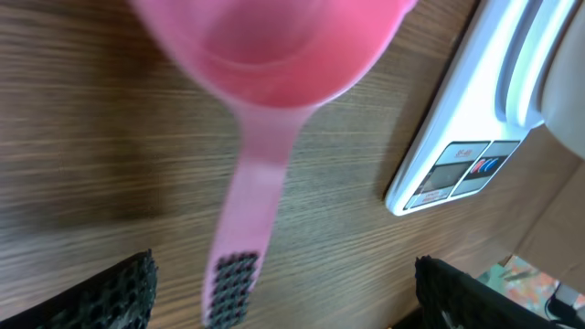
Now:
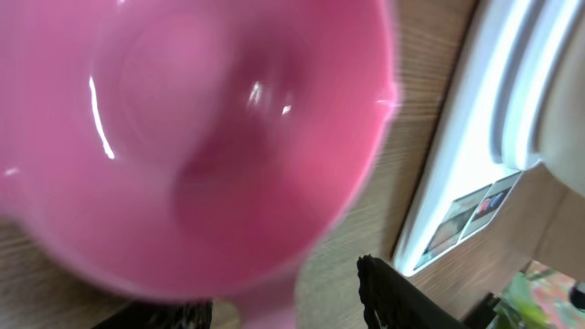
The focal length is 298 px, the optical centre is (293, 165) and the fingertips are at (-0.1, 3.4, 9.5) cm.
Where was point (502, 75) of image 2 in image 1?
[520, 19]
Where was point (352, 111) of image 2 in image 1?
out of view
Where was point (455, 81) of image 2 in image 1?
[473, 21]
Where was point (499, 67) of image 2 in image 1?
[517, 11]
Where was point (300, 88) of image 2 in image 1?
out of view
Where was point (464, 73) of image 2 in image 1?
[484, 13]
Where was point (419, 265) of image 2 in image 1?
[409, 206]
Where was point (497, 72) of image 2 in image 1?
[514, 17]
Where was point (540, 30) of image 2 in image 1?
out of view
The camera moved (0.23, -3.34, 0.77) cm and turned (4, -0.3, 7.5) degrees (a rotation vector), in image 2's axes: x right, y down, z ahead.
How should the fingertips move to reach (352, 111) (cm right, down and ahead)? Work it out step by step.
Same point in image 1: out of view, so can't triangulate
Estimated depth: about 7.9 cm
Right of the camera = (x - centre x) * depth / focal length = (352 - 293) * 7.9 / 298 = 1.6 cm
Down from the camera = (y - centre y) * depth / focal length = (111 - 165) * 7.9 / 298 = -1.4 cm
Offset = (right, down, depth) - fingertips = (1.6, -1.4, 7.9) - (-0.1, 3.4, 9.5) = (1.7, -4.8, -1.6) cm
Between the fingers? no
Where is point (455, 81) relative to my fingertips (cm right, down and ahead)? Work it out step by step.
Same point in image 1: (473, 21)
Lens distortion: small
Without the rotation = (473, 21) rotated by (-4, 0.3, -7.5) degrees = (451, 24)
Disparity in y = 24 - 81 = -57 px
Pixels from centre = 24 - 165 = -141 px
Depth = (focal length * move down - pixels from centre * move ahead) / disparity = (298 * (-3.34) - (-141) * 0.77) / (-57) = (-995.32 - (-108.57)) / (-57) = -886.75 / (-57) = 15.6 cm
Right of the camera = (x - centre x) * depth / focal length = (455 - 293) * 15.6 / 298 = 8.5 cm
Down from the camera = (y - centre y) * depth / focal length = (81 - 165) * 15.6 / 298 = -4.4 cm
Offset = (right, down, depth) - fingertips = (8.5, -4.4, 15.6) - (-0.1, 3.4, 9.5) = (8.6, -7.8, 6.1) cm
Between the fingers? no
